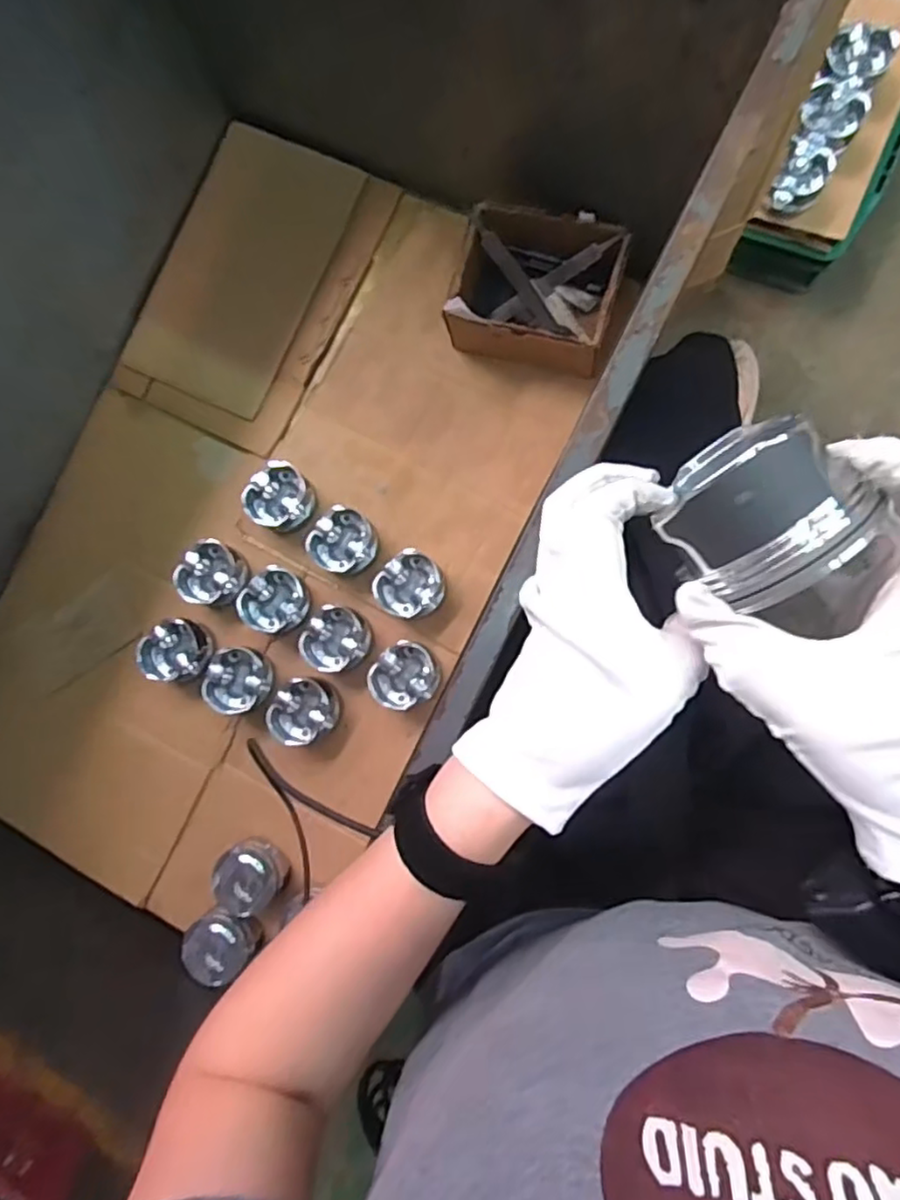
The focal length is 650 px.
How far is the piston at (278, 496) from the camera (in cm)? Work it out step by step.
Endpoints: (255, 473), (302, 527)
Actual size ≈ 9.7 cm
Size in the image = √((302 − 255)² + (527 − 473)²) = 72 px
Distance from the camera = focal length × actual size ÷ size in the image = 650 × 9.7 ÷ 72 = 87.6 cm
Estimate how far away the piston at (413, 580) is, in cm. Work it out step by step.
Endpoints: (433, 561), (387, 614)
Actual size ≈ 9.1 cm
Size in the image = √((433 − 387)² + (614 − 561)²) = 70 px
Distance from the camera = focal length × actual size ÷ size in the image = 650 × 9.1 ÷ 70 = 84.5 cm
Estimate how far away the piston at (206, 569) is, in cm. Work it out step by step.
Endpoints: (226, 545), (191, 605)
Actual size ≈ 9.4 cm
Size in the image = √((226 − 191)² + (605 − 545)²) = 69 px
Distance from the camera = focal length × actual size ÷ size in the image = 650 × 9.4 ÷ 69 = 88.6 cm
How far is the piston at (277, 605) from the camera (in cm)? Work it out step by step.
Endpoints: (294, 573), (254, 631)
Actual size ≈ 9.3 cm
Size in the image = √((294 − 254)² + (631 − 573)²) = 70 px
Distance from the camera = focal length × actual size ÷ size in the image = 650 × 9.3 ÷ 70 = 86.4 cm
